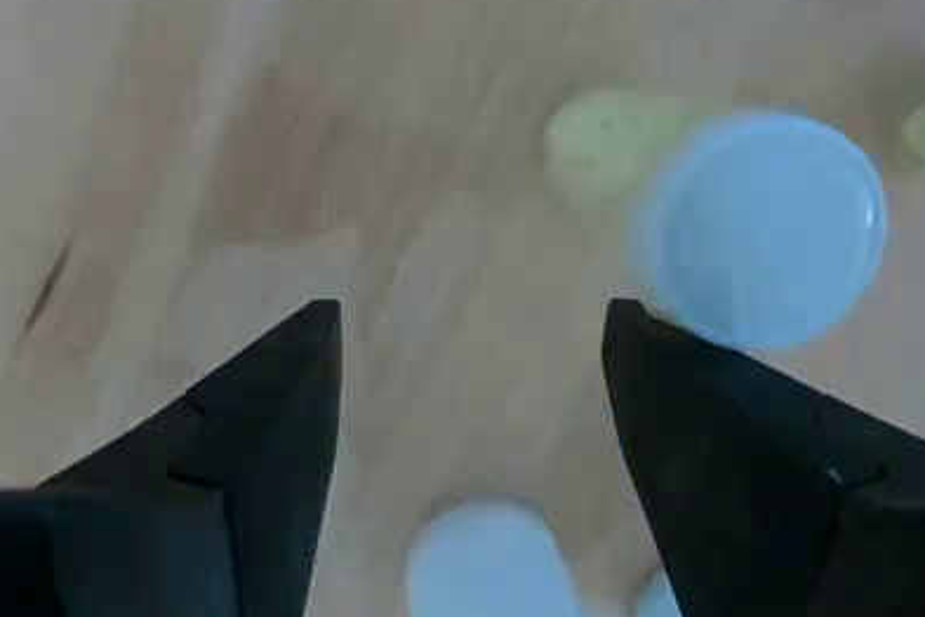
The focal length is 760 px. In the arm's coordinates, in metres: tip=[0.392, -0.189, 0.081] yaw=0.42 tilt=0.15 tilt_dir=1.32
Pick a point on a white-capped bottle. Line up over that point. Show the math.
White-capped bottle: pixel (759, 229)
Spot straight below the gripper: (434, 260)
Gap right in the picture ~ 0.029 m
Gap up in the picture ~ 0.021 m
Picture right, in the arm's axes = (cos(yaw), sin(yaw)) = (cos(0.42), sin(0.42)) = (0.913, 0.408)
Picture up, in the arm's axes = (-sin(yaw), cos(yaw)) = (-0.408, 0.913)
Move = gap right * picture right + gap up * picture up = 0.029 * (0.913, 0.408) + 0.021 * (-0.408, 0.913) = (0.018, 0.031) m
Goal = tip + move = (0.392, -0.189) + (0.018, 0.031) = (0.410, -0.158) m
Length of the move = sqrt(0.018**2 + 0.031**2) = 0.036 m
Lined up already (within 0.02 m)? 0.036 >= 0.02, so no
